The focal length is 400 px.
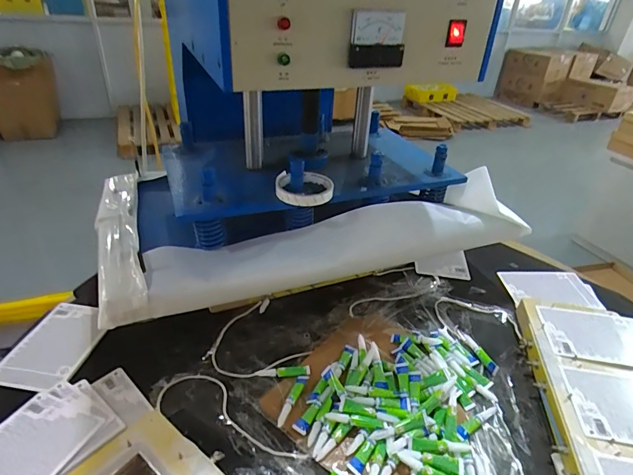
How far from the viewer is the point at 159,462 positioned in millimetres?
459

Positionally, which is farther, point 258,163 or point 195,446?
point 258,163

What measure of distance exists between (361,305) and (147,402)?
1.260ft

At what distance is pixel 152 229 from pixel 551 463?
0.703 meters

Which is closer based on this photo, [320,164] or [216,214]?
[216,214]

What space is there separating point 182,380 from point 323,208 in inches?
13.20

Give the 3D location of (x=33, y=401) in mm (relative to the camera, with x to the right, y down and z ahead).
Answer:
(-387, 225, 543)

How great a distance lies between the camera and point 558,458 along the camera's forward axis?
0.515m

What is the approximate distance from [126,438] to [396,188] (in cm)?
52.4

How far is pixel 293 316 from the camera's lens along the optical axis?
70.2cm

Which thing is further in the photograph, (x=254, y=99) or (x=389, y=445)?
(x=254, y=99)

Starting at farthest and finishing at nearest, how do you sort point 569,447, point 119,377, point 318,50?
point 119,377 > point 569,447 > point 318,50

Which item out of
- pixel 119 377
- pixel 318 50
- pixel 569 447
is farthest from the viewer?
pixel 119 377

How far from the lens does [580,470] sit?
0.481m

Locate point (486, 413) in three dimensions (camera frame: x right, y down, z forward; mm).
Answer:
(242, 250, 564)

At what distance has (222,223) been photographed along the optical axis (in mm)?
586

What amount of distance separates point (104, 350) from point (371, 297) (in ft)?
1.530

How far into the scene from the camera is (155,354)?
2.085 ft

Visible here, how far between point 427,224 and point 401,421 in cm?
30.6

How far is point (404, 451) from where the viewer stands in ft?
1.644

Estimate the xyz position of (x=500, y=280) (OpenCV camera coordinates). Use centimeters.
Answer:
(38.4, 9.0, 82.9)

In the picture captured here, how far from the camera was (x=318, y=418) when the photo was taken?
539 mm

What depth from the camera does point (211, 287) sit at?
21.60 inches
